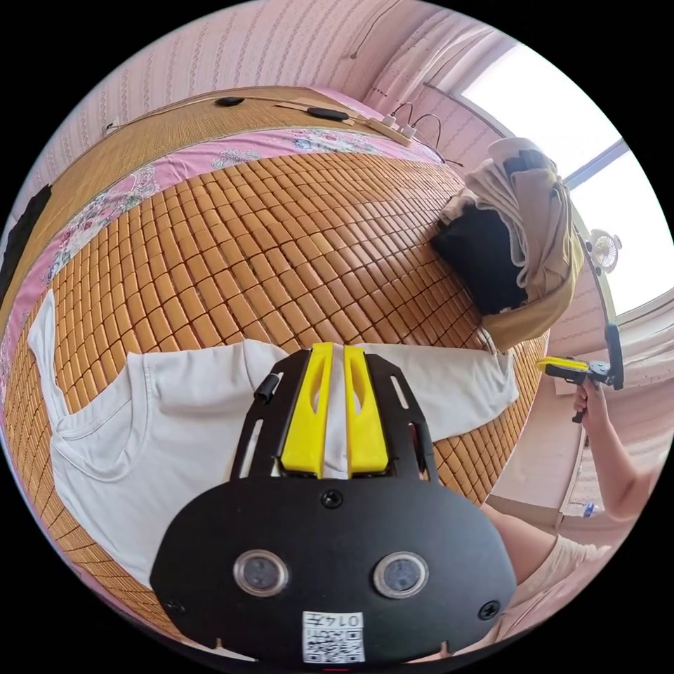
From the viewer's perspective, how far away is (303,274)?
0.862ft

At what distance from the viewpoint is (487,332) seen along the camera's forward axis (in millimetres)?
377

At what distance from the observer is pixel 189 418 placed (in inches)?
6.78

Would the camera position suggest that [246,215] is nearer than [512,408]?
Yes

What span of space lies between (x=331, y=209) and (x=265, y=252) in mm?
155

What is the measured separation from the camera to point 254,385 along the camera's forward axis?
19.7 cm

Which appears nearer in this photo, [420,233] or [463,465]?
[463,465]

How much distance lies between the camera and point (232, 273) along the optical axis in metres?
0.230

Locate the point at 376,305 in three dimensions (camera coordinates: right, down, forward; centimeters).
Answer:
(5.5, -5.9, 29.2)

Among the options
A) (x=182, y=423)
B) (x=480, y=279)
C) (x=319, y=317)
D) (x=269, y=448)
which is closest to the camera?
(x=269, y=448)

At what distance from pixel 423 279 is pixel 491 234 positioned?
0.166 m

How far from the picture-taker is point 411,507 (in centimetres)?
4.3

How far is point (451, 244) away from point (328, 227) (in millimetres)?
255

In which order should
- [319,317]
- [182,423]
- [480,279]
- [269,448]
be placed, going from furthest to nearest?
[480,279]
[319,317]
[182,423]
[269,448]

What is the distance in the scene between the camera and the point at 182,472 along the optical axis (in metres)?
0.153

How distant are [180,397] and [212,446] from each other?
0.065m

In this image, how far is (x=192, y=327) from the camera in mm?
199

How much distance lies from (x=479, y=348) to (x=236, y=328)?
1.426 ft

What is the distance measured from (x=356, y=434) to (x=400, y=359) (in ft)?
0.715

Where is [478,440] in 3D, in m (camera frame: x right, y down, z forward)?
(0.269, 0.188, 0.303)

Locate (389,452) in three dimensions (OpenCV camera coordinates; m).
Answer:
(0.018, 0.039, 0.064)

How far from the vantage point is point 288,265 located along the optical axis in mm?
259
